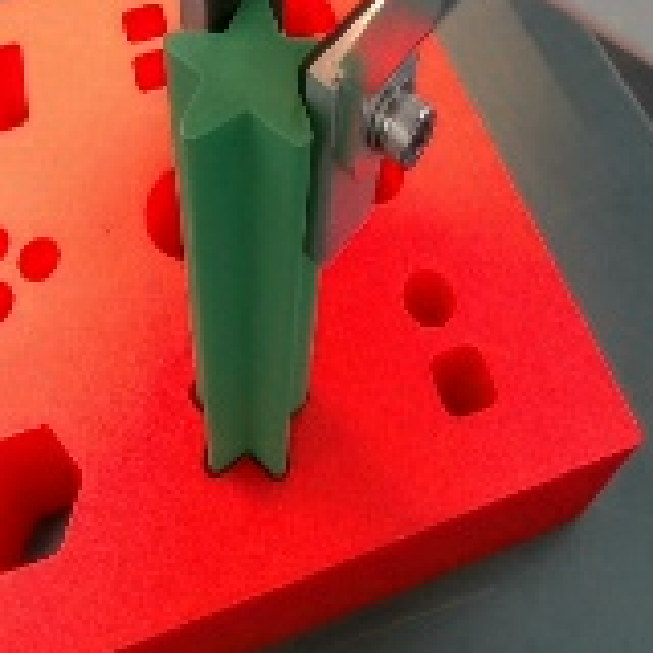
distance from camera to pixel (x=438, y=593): 0.24 m
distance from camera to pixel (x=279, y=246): 0.13 m
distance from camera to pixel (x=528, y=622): 0.24 m
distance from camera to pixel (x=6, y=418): 0.19 m
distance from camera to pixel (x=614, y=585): 0.25 m
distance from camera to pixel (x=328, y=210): 0.13 m
